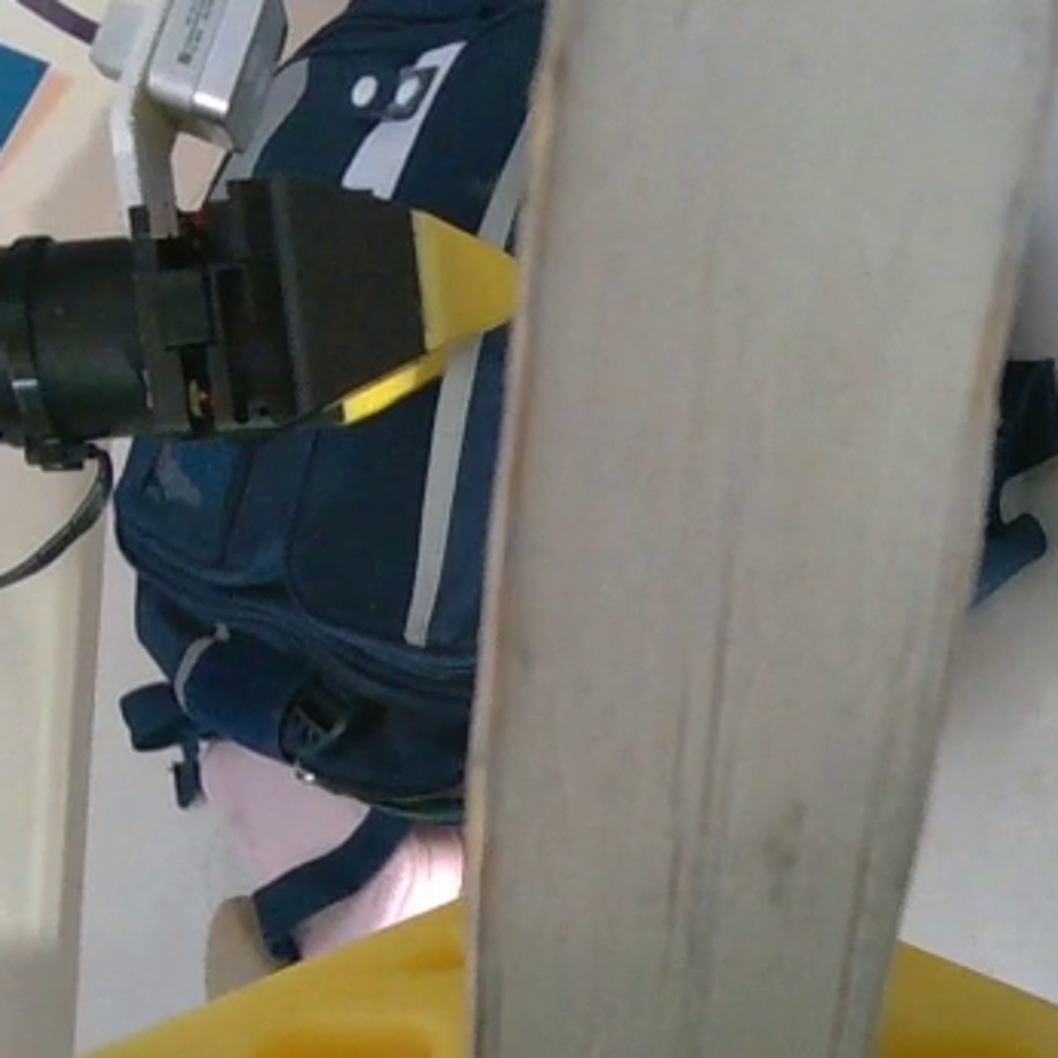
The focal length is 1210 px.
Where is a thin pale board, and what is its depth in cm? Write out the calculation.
Pixel: (805, 22)
Opposite edges: (502, 508), (967, 583)
Size in pixels = √((967 - 502)² + (583 - 508)²) = 471 px
Real size ≈ 1.8 cm
Depth = focal length · real size / size in pixels = 1210 · 1.8 / 471 = 4.6 cm
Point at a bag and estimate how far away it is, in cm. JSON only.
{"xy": [310, 558], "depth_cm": 44.5}
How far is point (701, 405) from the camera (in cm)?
4.5
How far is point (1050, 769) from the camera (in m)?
0.303
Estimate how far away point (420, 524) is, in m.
0.396
